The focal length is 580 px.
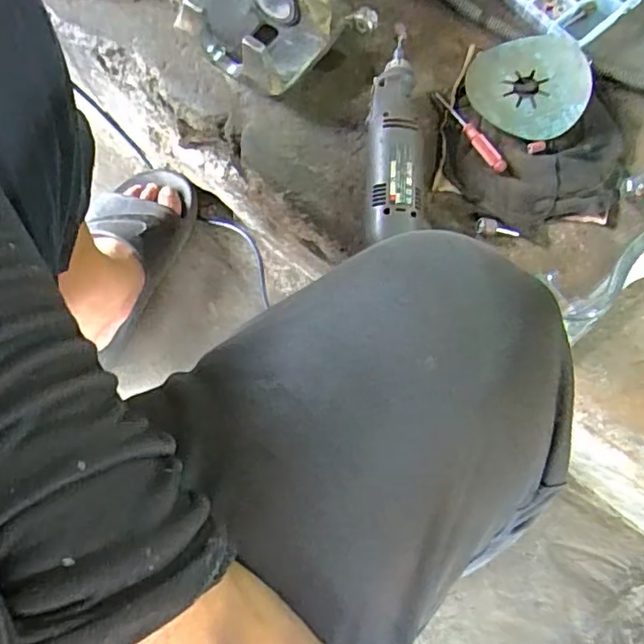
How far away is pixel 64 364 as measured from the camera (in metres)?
0.184

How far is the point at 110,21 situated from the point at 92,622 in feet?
1.935

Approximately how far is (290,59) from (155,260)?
0.289m

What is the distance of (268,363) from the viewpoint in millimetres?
252

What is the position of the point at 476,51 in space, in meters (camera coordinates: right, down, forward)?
(0.147, -0.256, 0.552)

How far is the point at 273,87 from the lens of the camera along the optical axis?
506mm

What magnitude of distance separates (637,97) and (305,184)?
0.321 meters

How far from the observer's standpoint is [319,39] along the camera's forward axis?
0.523 meters

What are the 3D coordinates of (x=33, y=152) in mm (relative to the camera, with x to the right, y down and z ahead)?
(-186, -110, 376)

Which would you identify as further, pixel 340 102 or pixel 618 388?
pixel 340 102

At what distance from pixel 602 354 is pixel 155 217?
505 mm

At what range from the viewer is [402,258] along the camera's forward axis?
0.263 m

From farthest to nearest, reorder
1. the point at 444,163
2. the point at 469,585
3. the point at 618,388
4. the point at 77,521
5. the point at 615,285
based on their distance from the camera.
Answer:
the point at 469,585, the point at 444,163, the point at 618,388, the point at 615,285, the point at 77,521

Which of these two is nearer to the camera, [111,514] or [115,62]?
[111,514]

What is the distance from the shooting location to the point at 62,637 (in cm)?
15.4

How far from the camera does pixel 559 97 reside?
52.2 cm

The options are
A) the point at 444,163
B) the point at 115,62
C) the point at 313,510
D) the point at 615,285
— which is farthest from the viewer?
the point at 115,62

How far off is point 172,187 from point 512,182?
1.378 ft

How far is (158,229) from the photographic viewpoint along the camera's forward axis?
2.245ft

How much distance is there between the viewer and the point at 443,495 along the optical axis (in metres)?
0.232

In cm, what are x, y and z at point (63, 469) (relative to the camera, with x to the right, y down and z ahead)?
(-7.4, 4.2, 16.7)

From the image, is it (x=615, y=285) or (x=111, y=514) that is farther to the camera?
(x=615, y=285)

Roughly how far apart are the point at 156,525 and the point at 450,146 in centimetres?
45.0
